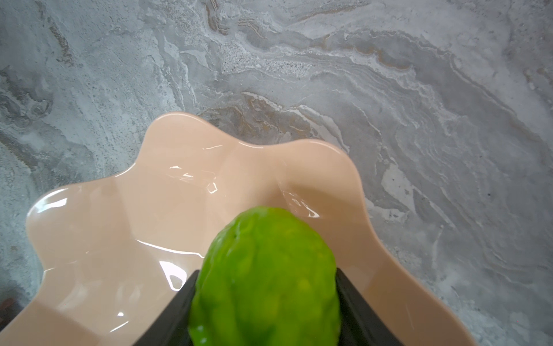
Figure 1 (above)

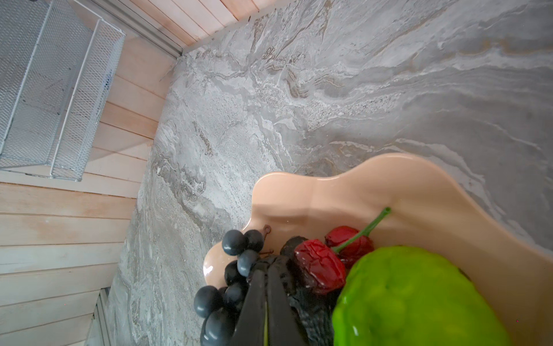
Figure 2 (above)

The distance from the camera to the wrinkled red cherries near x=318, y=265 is 11.9 centimetres.
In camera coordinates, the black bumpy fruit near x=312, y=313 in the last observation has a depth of 12.0 centimetres.
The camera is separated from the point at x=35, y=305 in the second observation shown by 50.8 centimetres.
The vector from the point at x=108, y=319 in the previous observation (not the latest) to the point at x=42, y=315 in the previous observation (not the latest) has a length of 3.7 centimetres.
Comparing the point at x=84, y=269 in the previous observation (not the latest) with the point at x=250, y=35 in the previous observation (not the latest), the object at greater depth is the point at x=250, y=35 in the previous observation (not the latest).
